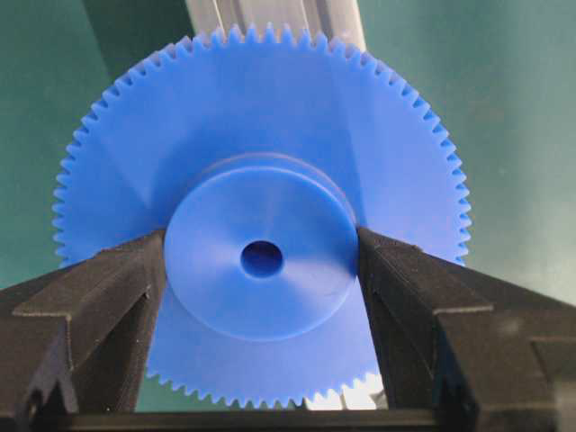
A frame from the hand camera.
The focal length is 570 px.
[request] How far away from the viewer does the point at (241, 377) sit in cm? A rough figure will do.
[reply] Its depth is about 19 cm.
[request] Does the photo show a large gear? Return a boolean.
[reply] true
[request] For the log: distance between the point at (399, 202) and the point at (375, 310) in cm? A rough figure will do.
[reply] roughly 4 cm
